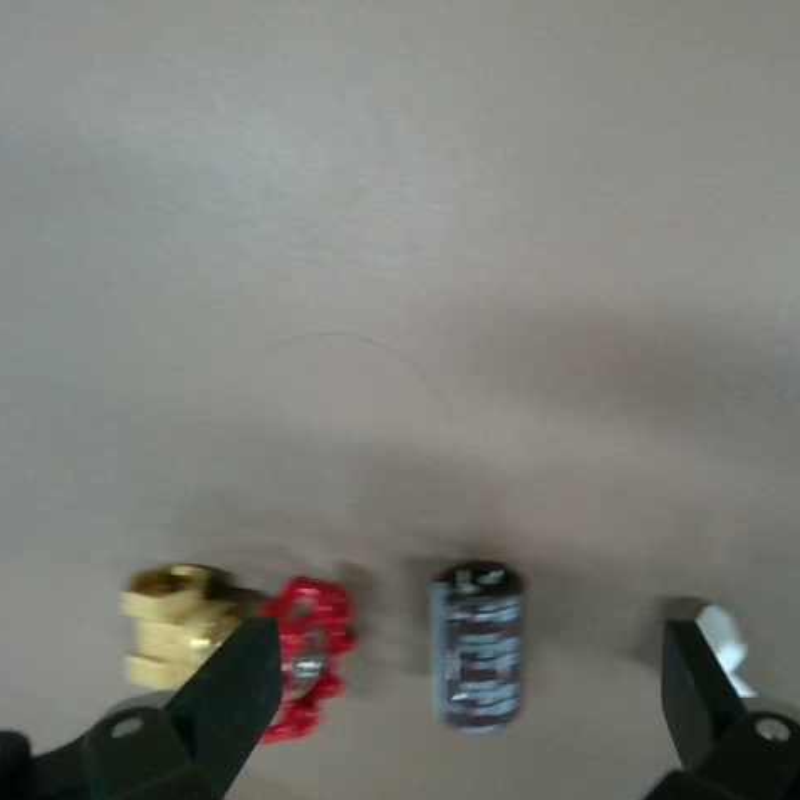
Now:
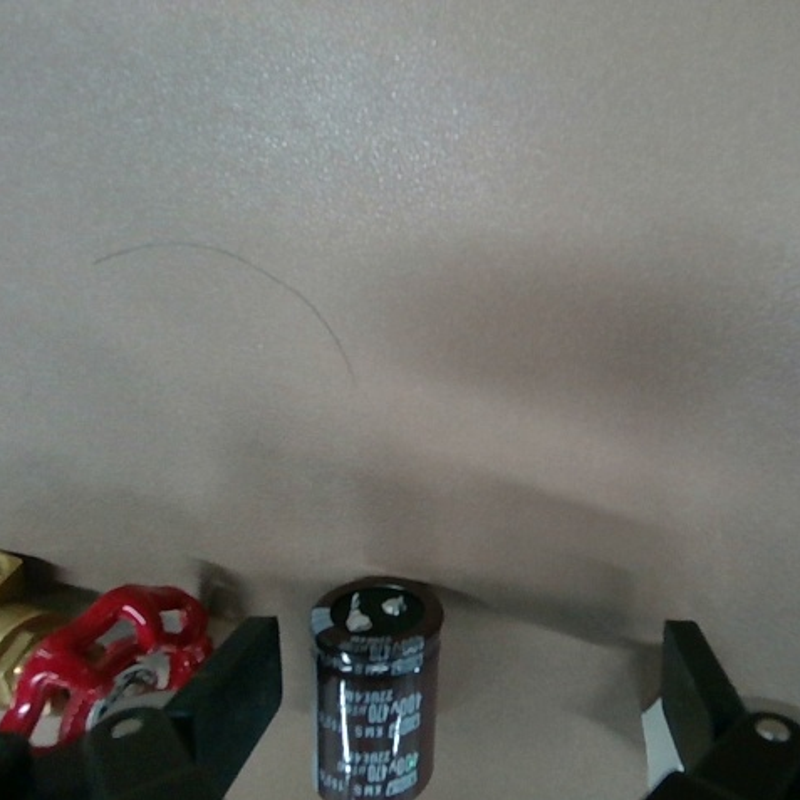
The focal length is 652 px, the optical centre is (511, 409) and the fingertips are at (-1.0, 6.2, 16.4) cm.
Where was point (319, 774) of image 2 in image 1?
[445, 703]
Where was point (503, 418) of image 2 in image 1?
[559, 437]
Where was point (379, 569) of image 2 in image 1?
[472, 555]
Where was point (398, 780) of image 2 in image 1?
[503, 703]
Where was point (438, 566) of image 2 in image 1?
[515, 548]
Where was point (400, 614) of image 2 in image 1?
[496, 581]
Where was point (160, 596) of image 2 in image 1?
[321, 582]
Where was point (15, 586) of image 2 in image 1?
[207, 588]
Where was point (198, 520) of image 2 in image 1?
[337, 531]
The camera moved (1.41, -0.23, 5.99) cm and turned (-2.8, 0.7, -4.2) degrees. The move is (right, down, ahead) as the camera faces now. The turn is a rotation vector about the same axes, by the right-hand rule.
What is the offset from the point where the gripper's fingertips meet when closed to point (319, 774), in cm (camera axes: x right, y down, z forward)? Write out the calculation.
Match in image 1: (445, 703)
Lens distortion: small
Without the rotation = (445, 703) rotated by (2.8, -0.7, 4.2) degrees = (419, 660)
Shift in y = 660 - 774 = -114 px
Pixels from centre = 660 - 409 = 251 px
Depth = (focal length · move down - pixels from centre · move ahead) / shift = (652 · (-0.23) - 251 · 5.99) / (-114) = (-149.96 - 1503.49) / (-114) = -1653.45 / (-114) = 14.5 cm
Right of the camera = (x - centre x) · depth / focal length = (319 - 511) · 14.5 / 652 = -4.3 cm
Down from the camera = (y - centre y) · depth / focal length = (774 - 409) · 14.5 / 652 = 8.1 cm
Offset = (right, down, depth) - fingertips = (-4.3, 8.1, 14.5) - (-1.0, 6.2, 16.4) = (-3.3, 1.9, -1.9) cm
If I closed now, would that point be between the fingertips? maybe
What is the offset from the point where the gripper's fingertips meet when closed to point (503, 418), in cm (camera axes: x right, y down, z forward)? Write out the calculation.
Match in image 1: (559, 437)
Lens distortion: small
Without the rotation = (559, 437) rotated by (2.8, -0.7, 4.2) degrees = (550, 408)
Shift in x = 550 - 503 = 47 px
Pixels from centre = 550 - 511 = 39 px
Depth = (focal length · move right - pixels from centre · move ahead) / shift = (652 · 1.41 - 39 · 5.99) / 47 = (919.32 - 233.61) / 47 = 685.71 / 47 = 14.6 cm
Right of the camera = (x - centre x) · depth / focal length = (503 - 511) · 14.6 / 652 = -0.2 cm
Down from the camera = (y - centre y) · depth / focal length = (418 - 409) · 14.6 / 652 = 0.2 cm
Offset = (right, down, depth) - fingertips = (-0.2, 0.2, 14.6) - (-1.0, 6.2, 16.4) = (0.8, -6.0, -1.8) cm
If I closed now, would that point be between the fingertips? no
